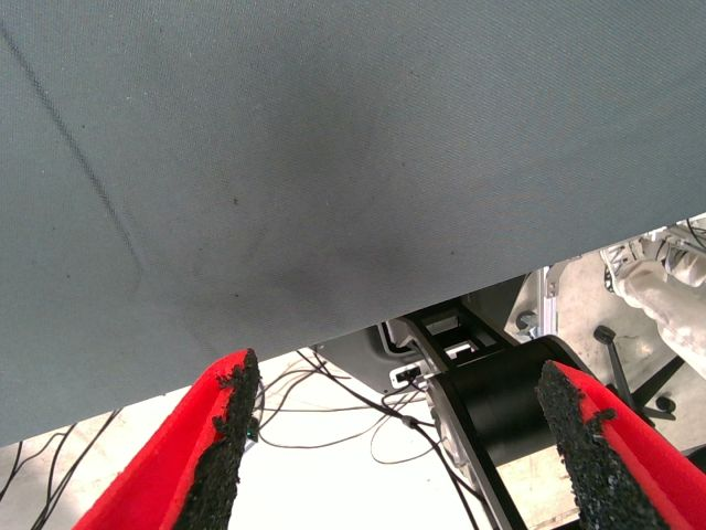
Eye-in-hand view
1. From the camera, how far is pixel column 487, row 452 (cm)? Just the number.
43.0
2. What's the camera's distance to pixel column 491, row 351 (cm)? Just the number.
54.7
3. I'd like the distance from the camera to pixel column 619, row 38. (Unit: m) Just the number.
0.176
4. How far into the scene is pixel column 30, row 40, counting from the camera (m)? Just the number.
0.140
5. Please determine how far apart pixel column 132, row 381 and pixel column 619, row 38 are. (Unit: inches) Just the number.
10.4
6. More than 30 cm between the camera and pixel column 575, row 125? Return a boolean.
False
